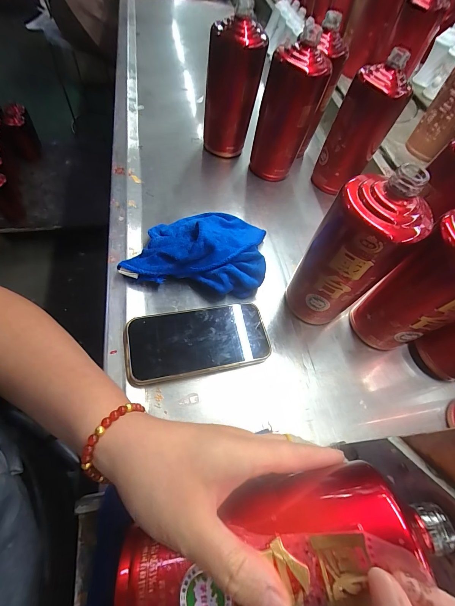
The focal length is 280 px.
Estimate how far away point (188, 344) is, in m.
0.323
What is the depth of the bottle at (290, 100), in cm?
46.4
